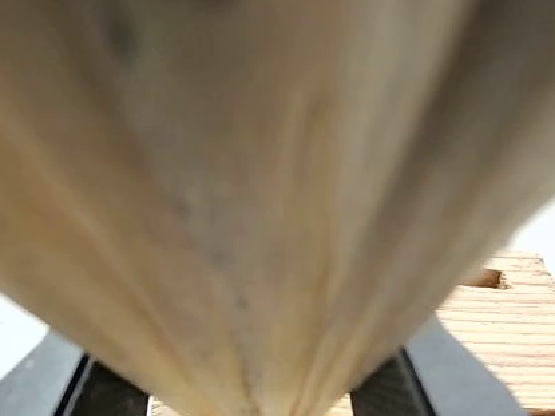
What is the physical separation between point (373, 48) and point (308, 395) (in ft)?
0.195

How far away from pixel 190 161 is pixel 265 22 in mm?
15

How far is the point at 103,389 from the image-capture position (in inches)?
2.50

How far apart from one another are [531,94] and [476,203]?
0.52 inches

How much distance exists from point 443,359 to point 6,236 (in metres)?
0.065

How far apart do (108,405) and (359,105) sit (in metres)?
0.061

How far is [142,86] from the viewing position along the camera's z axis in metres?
0.039

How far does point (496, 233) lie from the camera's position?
0.055 m

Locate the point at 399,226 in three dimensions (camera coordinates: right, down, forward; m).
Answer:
(0.015, 0.002, 0.050)

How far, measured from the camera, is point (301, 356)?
0.209 ft

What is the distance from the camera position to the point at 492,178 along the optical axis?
4.8 centimetres

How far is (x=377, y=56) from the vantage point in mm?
39

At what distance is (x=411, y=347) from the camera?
65 mm

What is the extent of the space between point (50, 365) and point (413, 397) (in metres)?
0.057

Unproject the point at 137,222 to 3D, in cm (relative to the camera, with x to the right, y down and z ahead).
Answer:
(-1.7, 0.2, 4.7)

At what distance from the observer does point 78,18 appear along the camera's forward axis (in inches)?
1.39

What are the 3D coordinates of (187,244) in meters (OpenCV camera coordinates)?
(-0.011, 0.004, 0.049)

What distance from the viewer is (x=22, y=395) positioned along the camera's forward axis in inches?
2.27
